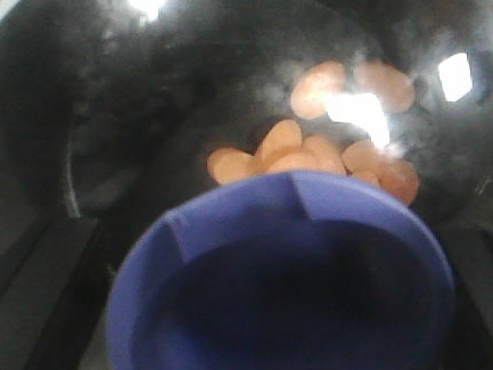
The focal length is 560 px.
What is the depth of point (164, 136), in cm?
22.0
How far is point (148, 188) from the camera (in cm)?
22.2
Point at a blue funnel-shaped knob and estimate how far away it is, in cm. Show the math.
Pixel: (284, 301)
Edge pixels: (109, 301), (452, 301)
Span in pixels = 452 - 109 = 343 px
Real span ~ 5.5 cm
Depth = focal length * real span / span in pixels = 560 * 5.5 / 343 = 9.0 cm
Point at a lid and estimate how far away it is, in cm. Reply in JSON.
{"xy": [134, 32], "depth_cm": 18.6}
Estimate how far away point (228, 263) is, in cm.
9.1
